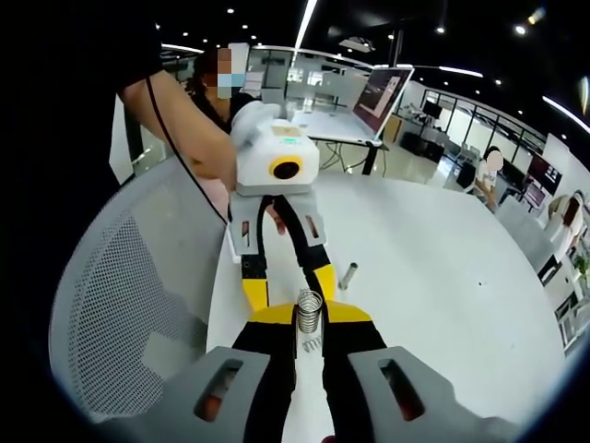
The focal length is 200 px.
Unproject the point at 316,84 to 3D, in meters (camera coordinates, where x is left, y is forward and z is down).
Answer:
(-0.354, 4.103, -3.401)

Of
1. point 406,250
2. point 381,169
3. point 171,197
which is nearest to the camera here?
point 171,197

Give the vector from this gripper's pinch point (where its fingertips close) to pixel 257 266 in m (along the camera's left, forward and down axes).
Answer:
(0.043, 0.039, -0.020)

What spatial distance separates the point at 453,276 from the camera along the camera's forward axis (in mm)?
340

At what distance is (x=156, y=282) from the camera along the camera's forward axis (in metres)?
0.186

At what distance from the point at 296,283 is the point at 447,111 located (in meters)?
6.139

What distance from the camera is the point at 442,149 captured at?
3.778 metres

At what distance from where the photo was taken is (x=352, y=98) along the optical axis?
4215mm

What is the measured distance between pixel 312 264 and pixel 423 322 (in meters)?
0.251

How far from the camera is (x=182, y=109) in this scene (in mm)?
197

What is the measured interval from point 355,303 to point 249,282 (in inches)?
7.61

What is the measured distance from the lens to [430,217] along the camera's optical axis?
52.1 cm

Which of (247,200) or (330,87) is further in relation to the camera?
(330,87)

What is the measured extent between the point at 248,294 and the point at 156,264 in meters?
0.145

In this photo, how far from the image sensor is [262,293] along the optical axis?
0.156 meters

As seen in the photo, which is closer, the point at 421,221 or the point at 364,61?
the point at 421,221

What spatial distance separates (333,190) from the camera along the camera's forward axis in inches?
21.30

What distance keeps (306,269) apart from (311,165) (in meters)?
0.095

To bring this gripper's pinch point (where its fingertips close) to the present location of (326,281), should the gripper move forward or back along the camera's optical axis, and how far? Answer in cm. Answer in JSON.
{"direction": "forward", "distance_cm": 5.3}

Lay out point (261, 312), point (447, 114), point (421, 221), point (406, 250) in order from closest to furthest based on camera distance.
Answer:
point (261, 312) < point (406, 250) < point (421, 221) < point (447, 114)

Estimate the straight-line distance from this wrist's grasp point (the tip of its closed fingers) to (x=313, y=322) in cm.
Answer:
1.2

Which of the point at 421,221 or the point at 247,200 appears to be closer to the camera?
the point at 247,200

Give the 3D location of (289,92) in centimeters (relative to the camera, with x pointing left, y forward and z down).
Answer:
(32.6, 425.0, -322.0)

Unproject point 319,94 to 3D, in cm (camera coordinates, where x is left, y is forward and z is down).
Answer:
(-42.4, 423.1, -314.7)

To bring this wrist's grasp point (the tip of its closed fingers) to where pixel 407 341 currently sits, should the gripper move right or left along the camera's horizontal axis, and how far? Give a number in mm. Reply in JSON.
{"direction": "right", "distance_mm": 158}

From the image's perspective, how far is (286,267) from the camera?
0.319 metres

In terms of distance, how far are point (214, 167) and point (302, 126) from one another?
1.224ft
